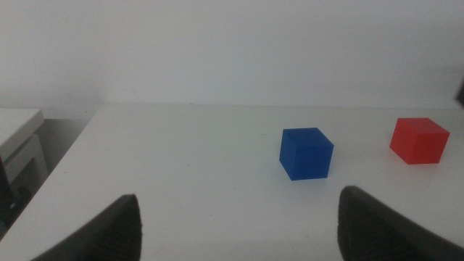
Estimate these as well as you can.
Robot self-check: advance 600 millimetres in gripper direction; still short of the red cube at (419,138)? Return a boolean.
false

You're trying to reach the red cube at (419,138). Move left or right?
right

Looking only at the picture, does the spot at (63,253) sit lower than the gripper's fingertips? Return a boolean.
true

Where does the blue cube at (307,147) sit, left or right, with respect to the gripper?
right

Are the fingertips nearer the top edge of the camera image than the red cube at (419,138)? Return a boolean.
false

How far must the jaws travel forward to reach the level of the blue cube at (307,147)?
approx. 282 millimetres

